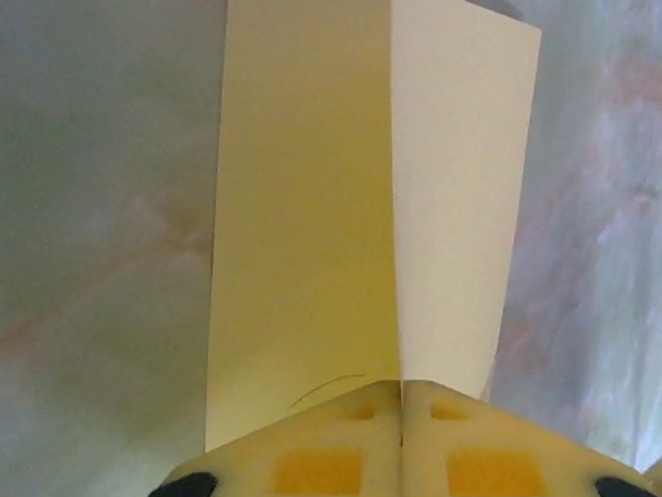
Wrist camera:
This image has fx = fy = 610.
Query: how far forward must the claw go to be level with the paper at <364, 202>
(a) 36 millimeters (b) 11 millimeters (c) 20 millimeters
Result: a
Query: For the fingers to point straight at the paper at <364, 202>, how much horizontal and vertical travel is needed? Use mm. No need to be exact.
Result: Left by 8 millimeters, up by 10 millimeters.
